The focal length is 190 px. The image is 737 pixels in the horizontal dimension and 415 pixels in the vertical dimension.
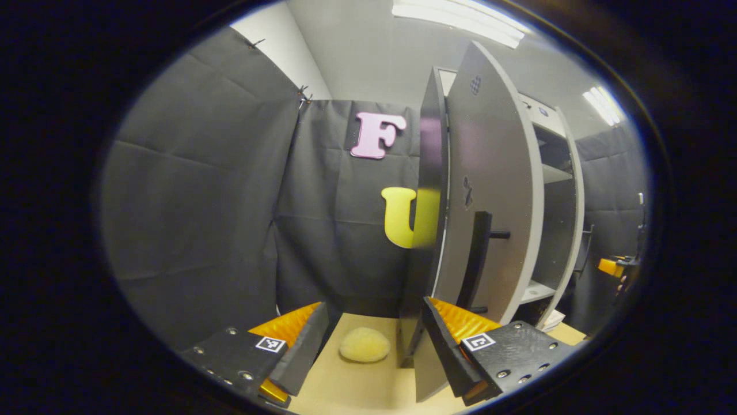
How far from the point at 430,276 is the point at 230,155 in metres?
0.823

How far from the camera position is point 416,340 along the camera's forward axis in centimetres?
38.8

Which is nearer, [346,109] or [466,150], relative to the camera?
[466,150]

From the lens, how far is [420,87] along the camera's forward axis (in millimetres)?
1915

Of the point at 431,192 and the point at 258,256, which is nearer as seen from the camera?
the point at 431,192

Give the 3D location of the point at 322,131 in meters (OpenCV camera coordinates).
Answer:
(-0.267, -0.512, 0.949)

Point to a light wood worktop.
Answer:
(369, 380)

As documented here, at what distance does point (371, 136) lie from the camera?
0.971 m

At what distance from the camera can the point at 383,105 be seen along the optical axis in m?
1.010

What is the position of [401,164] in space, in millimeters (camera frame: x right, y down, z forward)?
(173, -281, 960)

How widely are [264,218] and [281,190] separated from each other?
0.641ft

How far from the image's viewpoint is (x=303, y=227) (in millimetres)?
865

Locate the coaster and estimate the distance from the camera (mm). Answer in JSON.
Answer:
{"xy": [364, 345], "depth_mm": 569}

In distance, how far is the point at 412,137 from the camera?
98.4 cm

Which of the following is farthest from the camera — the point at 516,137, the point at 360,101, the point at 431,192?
the point at 360,101

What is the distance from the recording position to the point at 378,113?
0.997m

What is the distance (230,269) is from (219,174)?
41.8 centimetres

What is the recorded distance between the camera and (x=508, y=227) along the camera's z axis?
6.64 inches

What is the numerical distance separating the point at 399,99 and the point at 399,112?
1.747 meters
